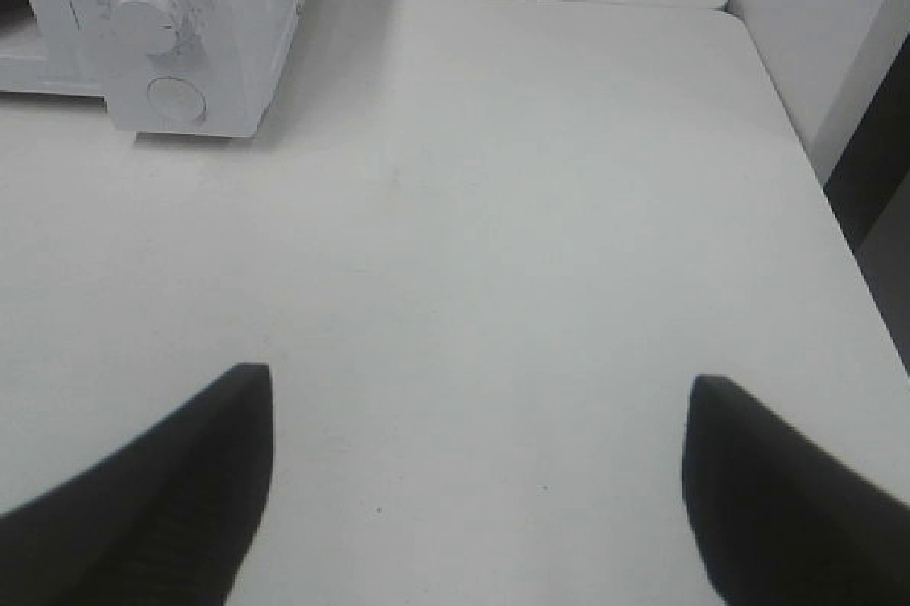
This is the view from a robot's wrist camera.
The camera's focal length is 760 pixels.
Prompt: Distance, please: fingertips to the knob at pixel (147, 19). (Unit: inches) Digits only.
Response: 15.8

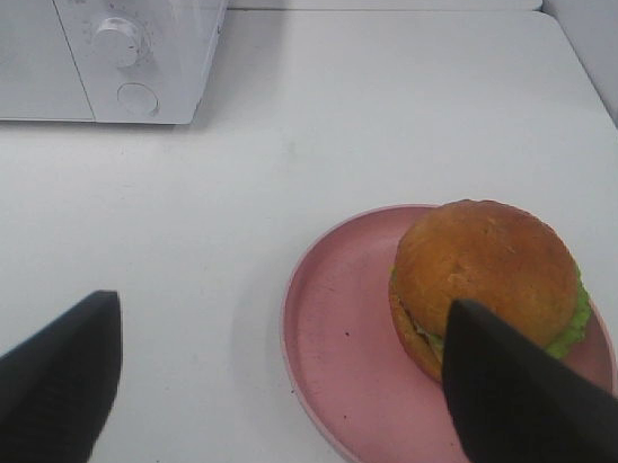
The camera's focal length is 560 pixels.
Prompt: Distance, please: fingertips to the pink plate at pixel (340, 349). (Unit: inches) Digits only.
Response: 10.7

